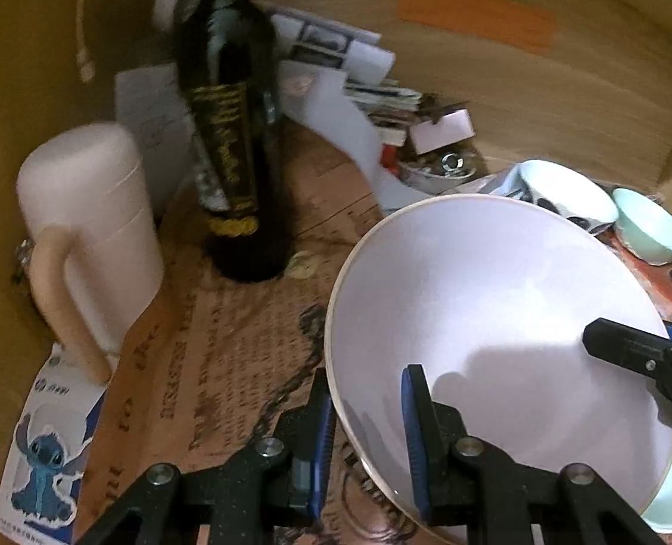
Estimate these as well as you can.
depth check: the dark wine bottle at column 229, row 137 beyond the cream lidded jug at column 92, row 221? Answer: Yes
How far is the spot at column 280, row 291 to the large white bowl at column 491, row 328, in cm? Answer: 16.4 centimeters
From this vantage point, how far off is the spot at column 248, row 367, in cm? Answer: 22.7 centimeters
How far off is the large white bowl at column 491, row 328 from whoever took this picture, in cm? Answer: 16.8 centimeters
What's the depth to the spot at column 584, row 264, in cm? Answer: 15.3 centimeters
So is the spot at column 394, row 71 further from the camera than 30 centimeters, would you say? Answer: Yes
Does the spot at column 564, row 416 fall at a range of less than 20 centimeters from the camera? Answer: Yes
